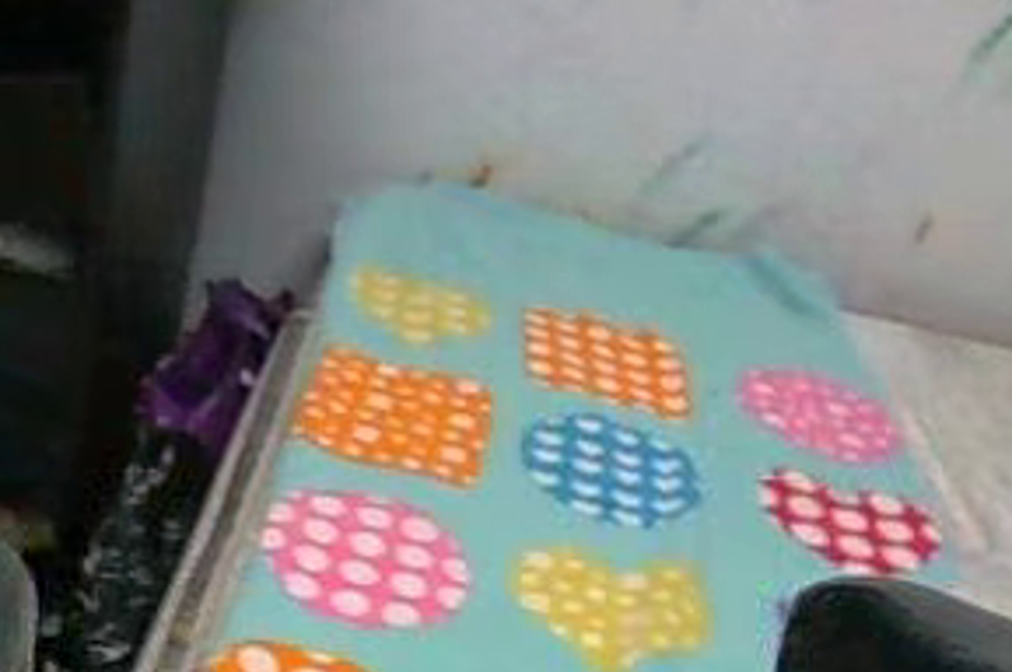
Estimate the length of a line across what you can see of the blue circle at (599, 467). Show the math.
Physical size ≈ 12.0 cm
Edges: (526, 437), (694, 507)
Apparent size = sqrt((694 - 526)^2 + (507 - 437)^2) = 182 px
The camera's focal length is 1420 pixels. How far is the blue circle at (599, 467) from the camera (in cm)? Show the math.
Depth = focal length * physical size / apparent size = 1420 * 12.0 / 182 = 93.6 cm
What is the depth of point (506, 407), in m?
0.990
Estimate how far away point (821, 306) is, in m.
1.244
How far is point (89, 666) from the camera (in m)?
1.017
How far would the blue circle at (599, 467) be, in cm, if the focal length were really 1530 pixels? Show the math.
Depth = focal length * physical size / apparent size = 1530 * 12.0 / 182 = 100.9 cm
